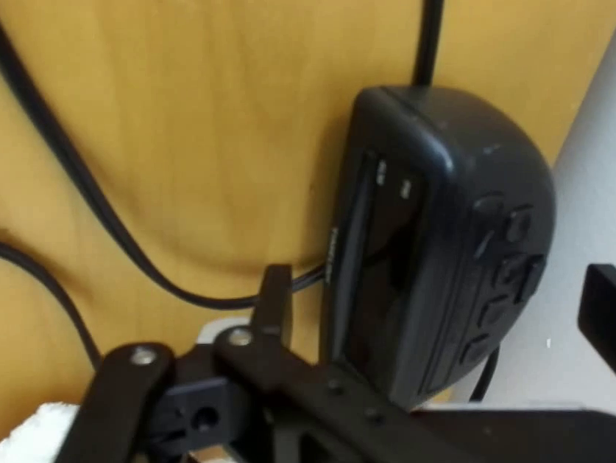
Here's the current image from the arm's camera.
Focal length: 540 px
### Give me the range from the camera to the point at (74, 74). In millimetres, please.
131 millimetres

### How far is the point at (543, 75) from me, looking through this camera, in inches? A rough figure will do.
7 inches

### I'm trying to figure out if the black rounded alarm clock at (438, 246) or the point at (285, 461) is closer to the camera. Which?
the point at (285, 461)

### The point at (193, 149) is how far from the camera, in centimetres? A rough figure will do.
15 centimetres

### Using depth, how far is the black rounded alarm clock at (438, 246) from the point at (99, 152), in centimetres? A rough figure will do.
9 centimetres

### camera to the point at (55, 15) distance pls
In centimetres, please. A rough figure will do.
12 centimetres

